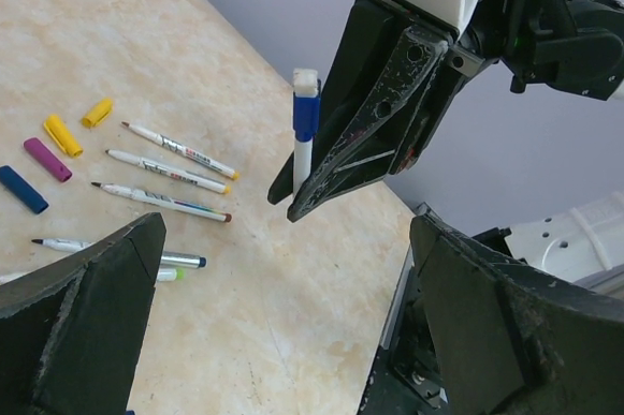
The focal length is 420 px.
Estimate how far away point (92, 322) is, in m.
0.095
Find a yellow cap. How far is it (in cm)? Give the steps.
Pixel: (55, 127)
Edge pixels: (48, 118), (77, 155)
Size in the image = √((77 - 48)² + (155 - 118)²) = 47 px
Real size ≈ 4.1 cm
Distance = focal length · real size / size in the image = 420 · 4.1 / 47 = 36.6 cm
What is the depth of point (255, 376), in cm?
33.4
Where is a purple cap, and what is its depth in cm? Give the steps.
Pixel: (33, 145)
Edge pixels: (27, 139), (67, 179)
Size in the image = √((67 - 27)² + (179 - 139)²) = 57 px
Real size ≈ 4.4 cm
Distance = focal length · real size / size in the image = 420 · 4.4 / 57 = 32.4 cm
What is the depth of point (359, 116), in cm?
23.1
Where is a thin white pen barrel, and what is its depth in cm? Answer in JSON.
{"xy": [303, 148], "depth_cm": 21.3}
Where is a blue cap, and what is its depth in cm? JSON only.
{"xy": [4, 174], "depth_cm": 29.8}
